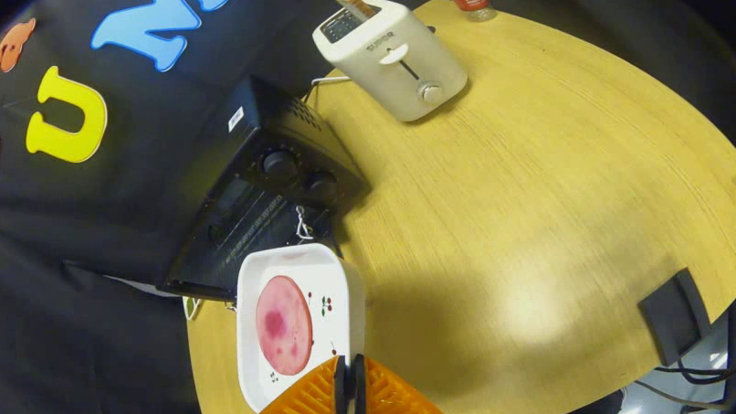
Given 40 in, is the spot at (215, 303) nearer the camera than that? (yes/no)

yes

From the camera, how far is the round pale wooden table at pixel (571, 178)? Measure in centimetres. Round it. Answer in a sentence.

The range from the camera to the round pale wooden table at pixel (571, 178) is 23 cm.

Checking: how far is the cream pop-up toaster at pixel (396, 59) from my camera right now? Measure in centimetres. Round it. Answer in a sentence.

Along the camera's viewing axis, the cream pop-up toaster at pixel (396, 59) is 28 cm out.

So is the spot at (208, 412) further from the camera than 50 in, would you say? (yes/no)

no

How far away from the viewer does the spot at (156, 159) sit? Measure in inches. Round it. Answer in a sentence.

From the viewpoint of this photo, the spot at (156, 159) is 25 in away.

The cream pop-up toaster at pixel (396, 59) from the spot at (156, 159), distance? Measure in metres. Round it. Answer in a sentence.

Measured point to point, the cream pop-up toaster at pixel (396, 59) and the spot at (156, 159) are 0.69 m apart.

